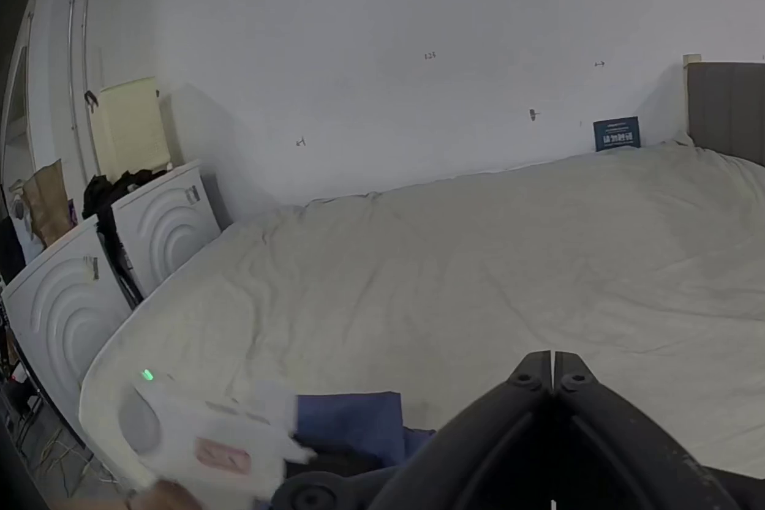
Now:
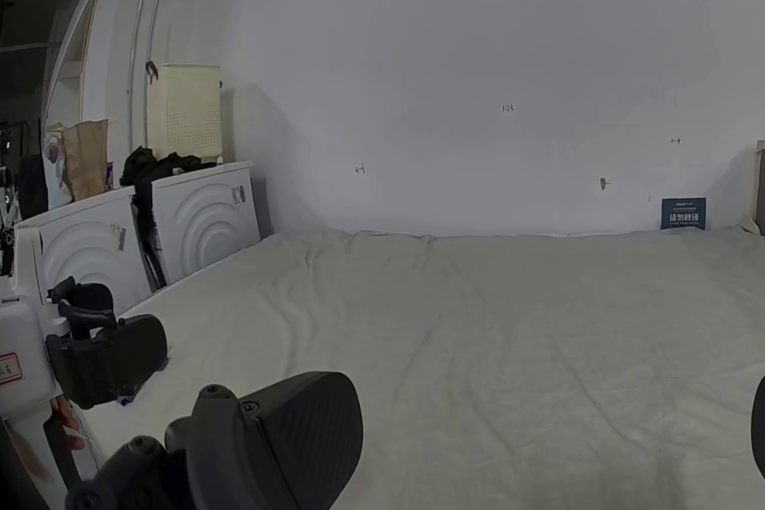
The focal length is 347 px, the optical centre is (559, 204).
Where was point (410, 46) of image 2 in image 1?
[329, 13]
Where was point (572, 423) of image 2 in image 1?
[497, 333]
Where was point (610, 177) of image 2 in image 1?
[539, 108]
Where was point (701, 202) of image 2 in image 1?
[633, 121]
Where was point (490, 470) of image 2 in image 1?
[425, 384]
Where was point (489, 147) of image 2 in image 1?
[417, 97]
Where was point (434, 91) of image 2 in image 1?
[358, 52]
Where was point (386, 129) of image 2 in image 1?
[318, 98]
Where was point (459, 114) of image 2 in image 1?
[384, 70]
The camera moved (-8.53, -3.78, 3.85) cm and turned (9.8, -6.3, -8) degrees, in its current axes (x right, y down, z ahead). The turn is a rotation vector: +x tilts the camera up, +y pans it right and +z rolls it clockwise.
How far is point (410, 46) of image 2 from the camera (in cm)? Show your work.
Match in image 1: (329, 13)
Lens distortion: too large to triangulate
Depth ≈ 117.8 cm
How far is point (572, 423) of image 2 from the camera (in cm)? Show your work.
Match in image 1: (497, 333)
Lens distortion: too large to triangulate
Depth ≈ 39.5 cm
